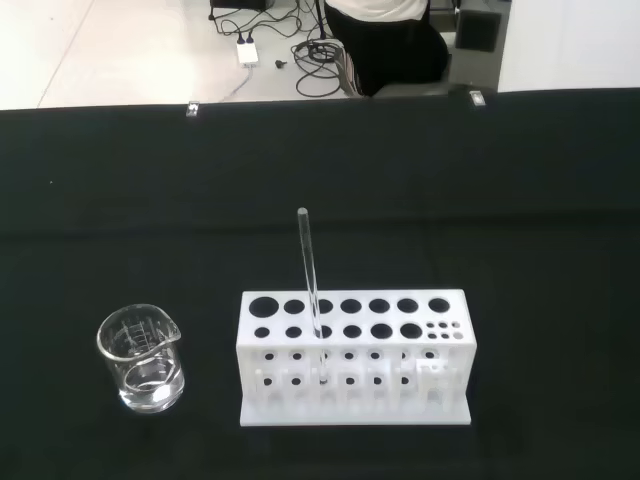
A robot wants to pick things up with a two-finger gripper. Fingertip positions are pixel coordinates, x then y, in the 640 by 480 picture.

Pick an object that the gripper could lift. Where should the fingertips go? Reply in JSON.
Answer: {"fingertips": [[94, 365], [187, 331]]}

